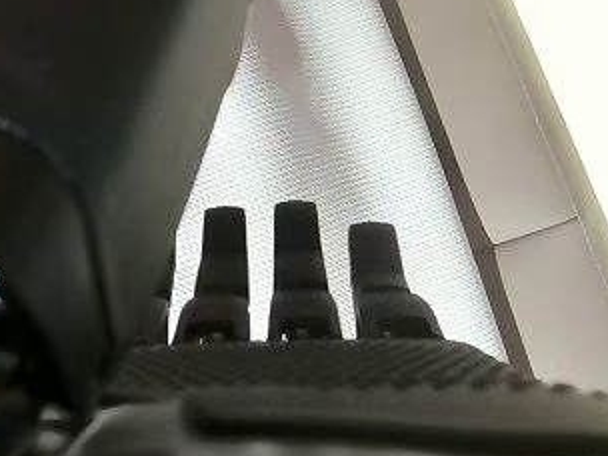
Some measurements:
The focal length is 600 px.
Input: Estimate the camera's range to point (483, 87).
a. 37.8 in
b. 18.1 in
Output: b. 18.1 in
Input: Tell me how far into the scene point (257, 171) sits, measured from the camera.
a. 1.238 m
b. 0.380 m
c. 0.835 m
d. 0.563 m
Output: b. 0.380 m
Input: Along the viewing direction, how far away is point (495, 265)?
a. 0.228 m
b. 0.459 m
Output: b. 0.459 m
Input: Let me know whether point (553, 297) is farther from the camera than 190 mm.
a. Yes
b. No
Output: a. Yes
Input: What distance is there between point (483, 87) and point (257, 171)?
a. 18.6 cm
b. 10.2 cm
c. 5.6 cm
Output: a. 18.6 cm
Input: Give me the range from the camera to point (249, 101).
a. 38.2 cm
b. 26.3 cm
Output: a. 38.2 cm
